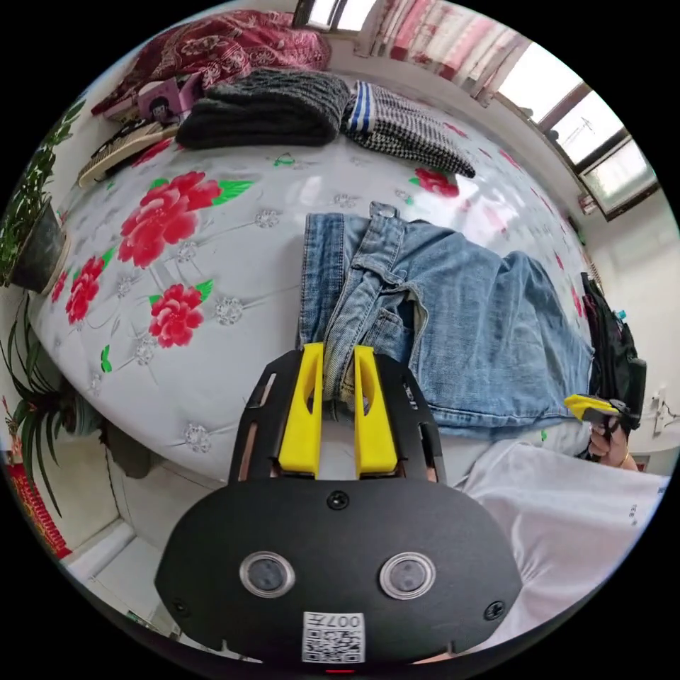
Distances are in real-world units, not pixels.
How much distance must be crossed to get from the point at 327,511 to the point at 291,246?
11.14 inches

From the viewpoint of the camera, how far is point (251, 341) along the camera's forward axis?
0.22 meters

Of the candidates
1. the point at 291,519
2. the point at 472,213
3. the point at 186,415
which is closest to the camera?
the point at 291,519

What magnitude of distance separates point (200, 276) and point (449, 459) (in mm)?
434

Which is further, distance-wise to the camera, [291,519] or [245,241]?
[245,241]

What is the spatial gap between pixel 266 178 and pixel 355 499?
427 mm

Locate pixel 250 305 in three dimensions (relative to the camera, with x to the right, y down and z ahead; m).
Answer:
(-0.113, -0.049, 0.225)

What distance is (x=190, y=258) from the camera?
0.22 meters

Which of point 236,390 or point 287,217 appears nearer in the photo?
point 236,390

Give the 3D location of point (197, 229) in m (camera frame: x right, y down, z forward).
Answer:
(-0.221, -0.176, 0.225)

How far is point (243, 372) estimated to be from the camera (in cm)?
20.8

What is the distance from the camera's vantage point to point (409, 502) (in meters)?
0.04

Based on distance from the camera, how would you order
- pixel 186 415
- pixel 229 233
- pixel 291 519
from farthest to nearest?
pixel 229 233, pixel 186 415, pixel 291 519

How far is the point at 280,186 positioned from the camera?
266 mm

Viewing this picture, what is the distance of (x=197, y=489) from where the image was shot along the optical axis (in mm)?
169

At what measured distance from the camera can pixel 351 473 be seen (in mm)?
210

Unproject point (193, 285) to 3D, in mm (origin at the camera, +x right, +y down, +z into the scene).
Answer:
(-198, -80, 213)

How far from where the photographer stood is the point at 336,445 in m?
0.21

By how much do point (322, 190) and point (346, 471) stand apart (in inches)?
16.64

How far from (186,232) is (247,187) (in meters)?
0.13

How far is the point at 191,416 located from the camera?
0.601 feet

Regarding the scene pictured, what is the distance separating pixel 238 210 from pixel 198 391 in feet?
0.88

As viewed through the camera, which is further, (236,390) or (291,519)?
(236,390)
